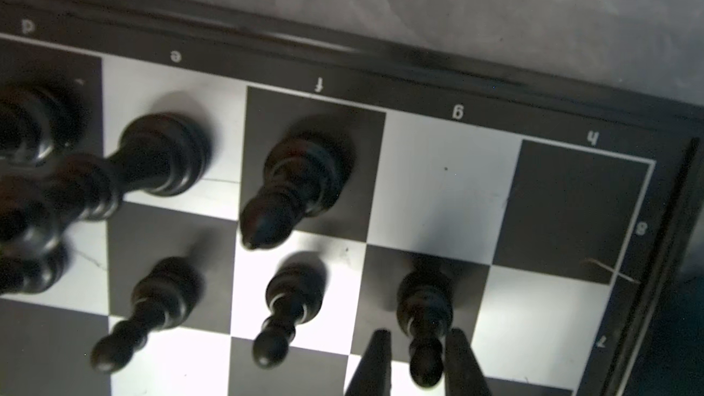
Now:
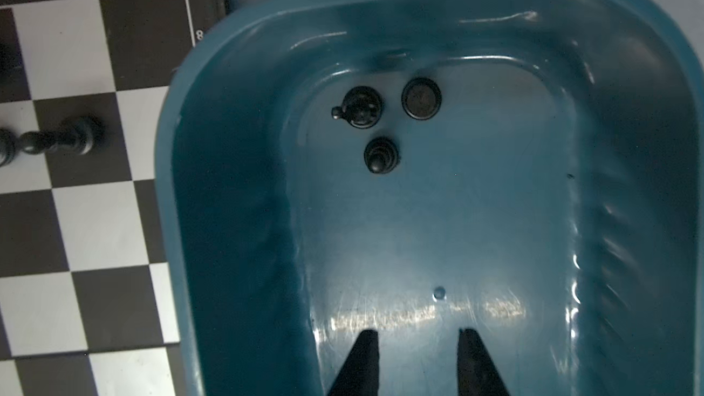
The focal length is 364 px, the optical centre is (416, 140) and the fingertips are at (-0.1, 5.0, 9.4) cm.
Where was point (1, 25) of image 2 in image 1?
[360, 132]
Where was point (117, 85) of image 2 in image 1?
[495, 257]
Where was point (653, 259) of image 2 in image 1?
out of view
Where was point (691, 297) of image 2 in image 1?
out of view
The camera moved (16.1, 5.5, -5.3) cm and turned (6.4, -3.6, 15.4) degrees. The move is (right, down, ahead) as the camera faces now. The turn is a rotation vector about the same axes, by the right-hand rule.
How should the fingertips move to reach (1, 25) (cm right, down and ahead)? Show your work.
Same point in image 1: (360, 132)
Lens distortion: small
Corrected for the turn = (360, 132) rotated by (-6.4, 3.6, -15.4) degrees = (388, 184)
Disparity in x = 388 − 1 = 387 px
Pixels from centre = 388 − 416 = -28 px
Depth = (focal length × move right − pixels from centre × move ahead) ÷ disparity = (364 × 16.1 − (-28) × (-5.3)) ÷ 387 = (5860.4 − 148.4) ÷ 387 = 5712 ÷ 387 = 14.8 cm
Right of the camera ≈ -16.9 cm
Down from the camera ≈ -4.4 cm
From the fingertips = (right, down, depth) − fingertips = (-16.9, -4.4, 14.8) − (-0.1, 5.0, 9.4) = (-16.8, -9.4, 5.4) cm
Between the fingers? no
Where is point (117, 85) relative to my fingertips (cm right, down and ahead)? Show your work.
Same point in image 1: (495, 257)
Lens distortion: small
Corrected for the turn = (495, 257) rotated by (-6.4, 3.6, -15.4) degrees = (559, 276)
Disparity in x = 559 − 117 = 442 px
Pixels from centre = 559 − 416 = 143 px
Depth = (focal length × move right − pixels from centre × move ahead) ÷ disparity = (364 × 16.1 − 143 × (-5.3)) ÷ 442 = (5860.4 − (-757.9)) ÷ 442 = 6618.3 ÷ 442 = 15.0 cm
Right of the camera ≈ -12.3 cm
Down from the camera ≈ -2.1 cm
From the fingertips = (right, down, depth) − fingertips = (-12.3, -2.1, 15.0) − (-0.1, 5.0, 9.4) = (-12.2, -7.1, 5.6) cm
Between the fingers? no
